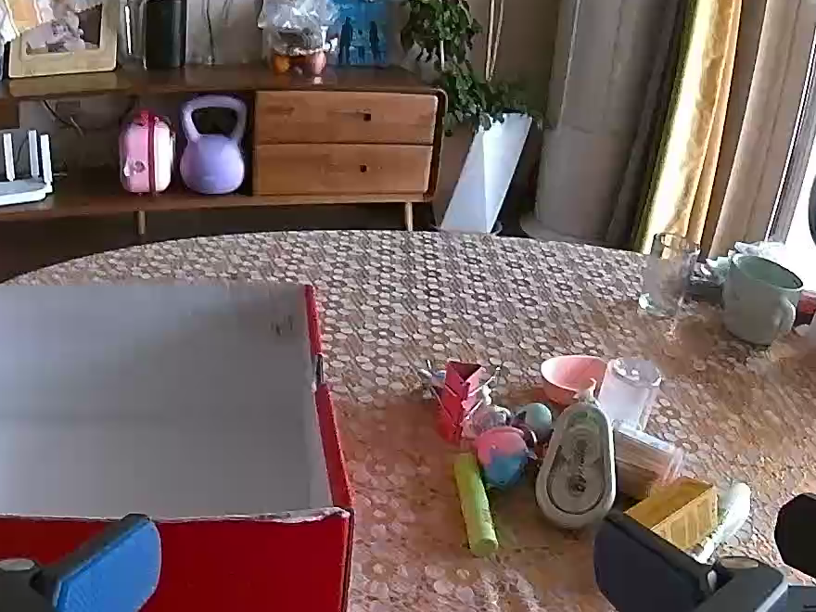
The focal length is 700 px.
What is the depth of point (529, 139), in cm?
207.4
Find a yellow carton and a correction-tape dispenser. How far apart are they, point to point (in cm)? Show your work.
Yellow carton: at (674, 512), depth ≈ 37.7 cm
Correction-tape dispenser: at (579, 465), depth ≈ 42.3 cm
Difference in the image plane ≈ 5.4 cm
Depth difference = 42.3 - 37.7 = 4.6 cm
Total distance = √(difference in the image plane² + depth difference²) = √(5.4² + 4.6²) = 7.1 cm
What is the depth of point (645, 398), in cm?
45.7
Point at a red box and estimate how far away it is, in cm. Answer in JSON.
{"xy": [238, 581], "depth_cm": 28.6}
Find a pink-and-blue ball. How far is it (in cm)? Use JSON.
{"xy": [503, 456], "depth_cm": 43.9}
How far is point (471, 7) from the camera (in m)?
1.847
